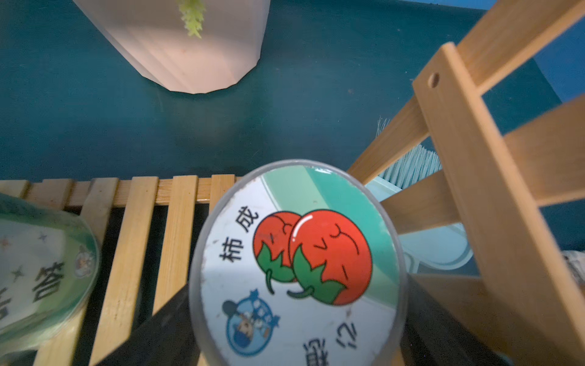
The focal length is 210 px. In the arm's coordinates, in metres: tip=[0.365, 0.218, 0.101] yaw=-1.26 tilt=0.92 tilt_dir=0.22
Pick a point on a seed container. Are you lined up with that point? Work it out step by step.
Seed container: at (297, 262)
Where the gripper would land if lowered vertically: (293, 289)
Gap right in the picture ≈ -0.003 m
Gap up in the picture ≈ 0.008 m
Picture right, in the arm's axes = (cos(yaw), sin(yaw)) = (cos(-1.26), sin(-1.26)) = (0.306, -0.952)
Picture up, in the arm's axes = (-sin(yaw), cos(yaw)) = (0.952, 0.306)
Move = gap right · picture right + gap up · picture up = -0.003 · (0.306, -0.952) + 0.008 · (0.952, 0.306) = (0.007, 0.005) m
Goal = tip + move = (0.365, 0.218) + (0.007, 0.005) = (0.372, 0.223) m
Length of the move = √(0.007² + 0.005²) = 0.009 m
Lined up (within 0.02 m)? 0.009 < 0.02, so yes
